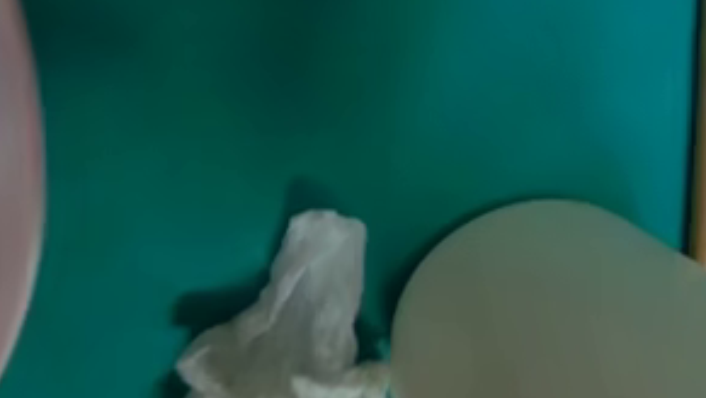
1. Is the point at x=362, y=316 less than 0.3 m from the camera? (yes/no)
yes
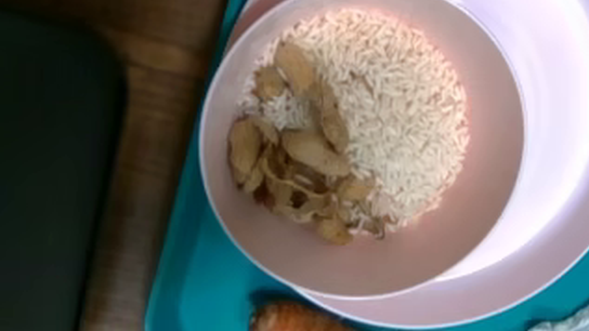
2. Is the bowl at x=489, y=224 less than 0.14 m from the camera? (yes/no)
no
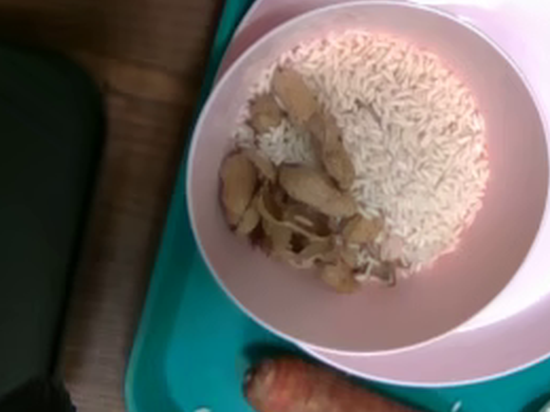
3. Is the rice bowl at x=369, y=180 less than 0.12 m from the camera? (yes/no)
no
